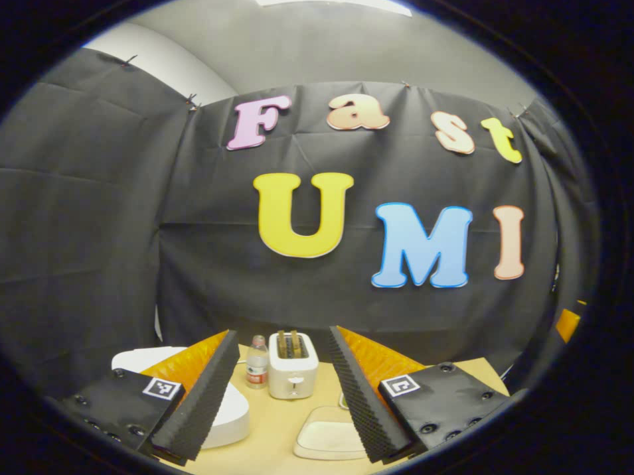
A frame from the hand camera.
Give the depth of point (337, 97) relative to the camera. Looks like 746 millimeters.
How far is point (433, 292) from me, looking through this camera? It's roughly 660 millimeters from the lens.
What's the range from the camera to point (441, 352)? I'd say 630 millimeters.
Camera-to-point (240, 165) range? About 803 millimeters.
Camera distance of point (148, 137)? It's roughly 664 millimeters from the lens.
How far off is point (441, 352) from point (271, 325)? About 726 millimeters.
